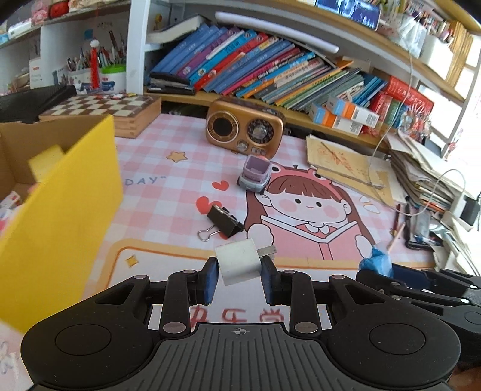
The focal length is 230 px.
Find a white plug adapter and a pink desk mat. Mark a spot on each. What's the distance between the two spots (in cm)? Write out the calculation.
White plug adapter: pixel (238, 265), depth ~ 13.7 cm
Pink desk mat: pixel (168, 186), depth ~ 30.1 cm
Difference in the image plane ~ 11.9 cm
Depth difference = 30.1 - 13.7 = 16.4 cm
Straight-line distance = sqrt(difference in the image plane**2 + depth difference**2) = sqrt(11.9**2 + 16.4**2) = 20.3 cm
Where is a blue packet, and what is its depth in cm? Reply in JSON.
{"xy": [374, 261], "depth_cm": 17.4}
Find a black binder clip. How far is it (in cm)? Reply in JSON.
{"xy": [224, 222], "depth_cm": 26.0}
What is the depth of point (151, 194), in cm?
28.4
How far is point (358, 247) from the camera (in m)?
0.286
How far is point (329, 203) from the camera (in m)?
0.346
